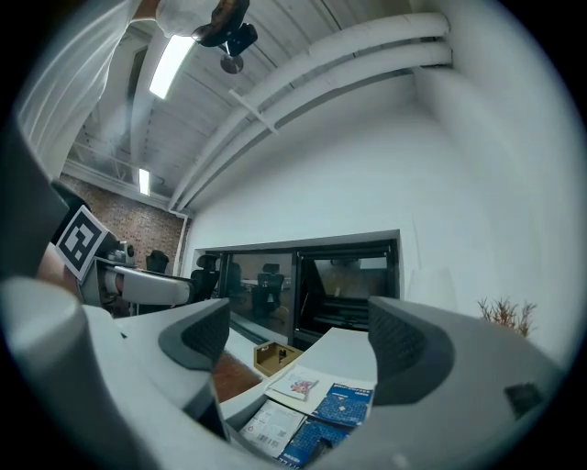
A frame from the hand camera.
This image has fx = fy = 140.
- Could you estimate how far point [253, 277] is from the camera?
- 1.81 m
- Tell me: point [277, 249] or point [332, 266], which is nearer the camera?
- point [332, 266]
- What depth does the camera see point [261, 125] at?
- 1.08 m
- Tell me the distance from the camera to point [383, 226].
- 0.75 m
- Which object, point [314, 341] or point [290, 148], has more distance to the camera?
- point [290, 148]
- In three-dimensional space, how far apart are point [290, 148] and point [261, 125]?
- 0.49 m
